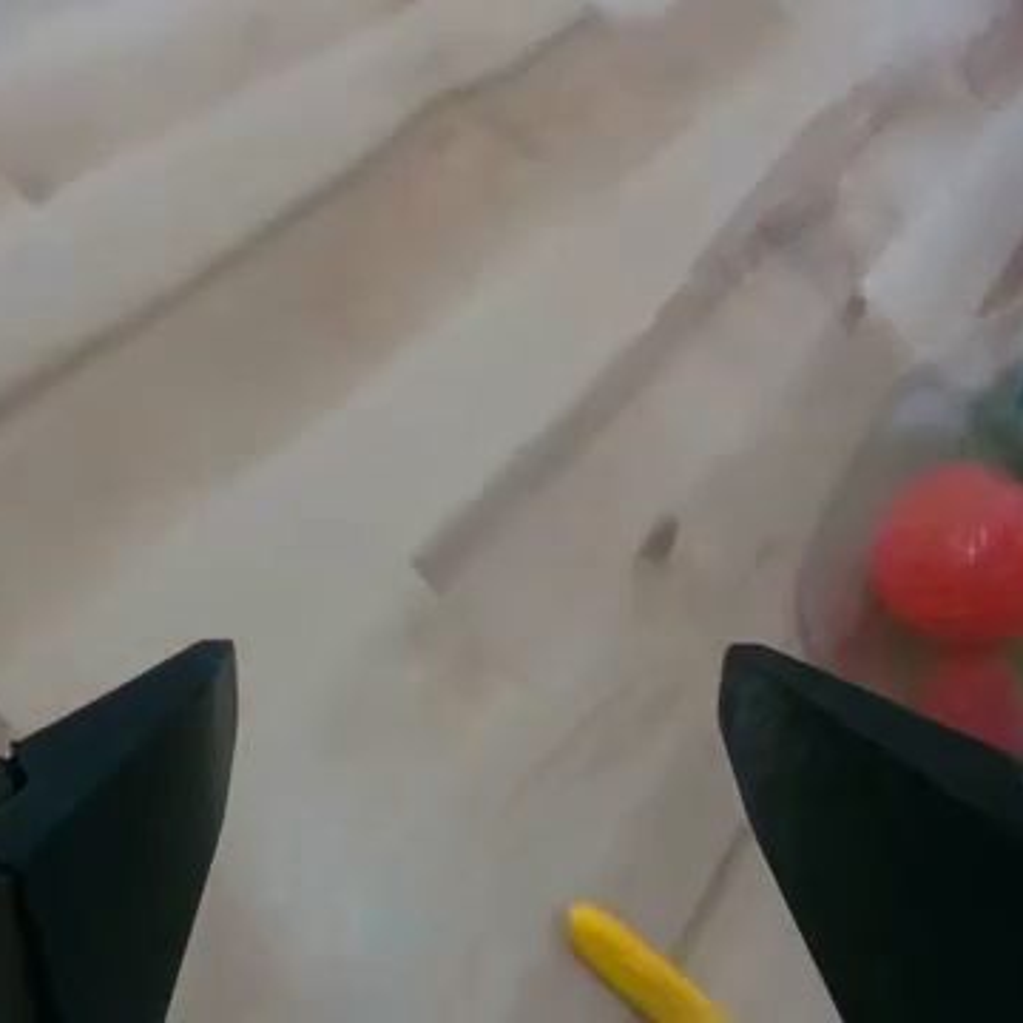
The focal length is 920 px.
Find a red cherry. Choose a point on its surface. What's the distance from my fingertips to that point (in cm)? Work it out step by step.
Where the fingertips would meet: at (485, 681), depth ~ 11.0 cm
Red cherry: at (976, 538), depth ~ 26.1 cm
Forward = object depth - fingertip depth = 26.1 - 11.0 = 15.1 cm
Right of the fingertips ~ 15.5 cm
Down from the fingertips ~ -1.4 cm
Total distance = sqrt(forward**2 + right**2 + down**2) = sqrt(15.1**2 + 15.5**2 + (-1.4)**2) = 21.7 cm
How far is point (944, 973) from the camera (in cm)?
7.0
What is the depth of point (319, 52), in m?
0.283
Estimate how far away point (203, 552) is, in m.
0.219
